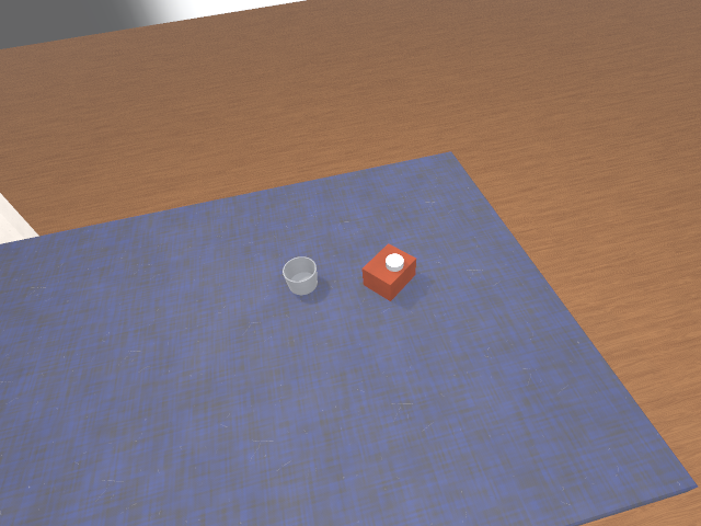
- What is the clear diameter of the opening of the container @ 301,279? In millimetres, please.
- Approximately 50 millimetres.
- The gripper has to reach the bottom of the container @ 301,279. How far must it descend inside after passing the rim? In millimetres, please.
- Approximately 34 millimetres.
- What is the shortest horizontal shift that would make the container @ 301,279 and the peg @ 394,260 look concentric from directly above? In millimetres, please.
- Approximately 151 millimetres.
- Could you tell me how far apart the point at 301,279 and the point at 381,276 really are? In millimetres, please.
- Approximately 142 millimetres.
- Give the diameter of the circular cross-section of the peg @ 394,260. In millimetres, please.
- Approximately 28 millimetres.
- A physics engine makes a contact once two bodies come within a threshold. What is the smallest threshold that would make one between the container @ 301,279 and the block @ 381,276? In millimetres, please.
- Approximately 74 millimetres.
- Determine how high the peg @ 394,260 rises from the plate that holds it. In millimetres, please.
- Approximately 11 millimetres.
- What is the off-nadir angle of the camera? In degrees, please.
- Approximately 42 degrees.
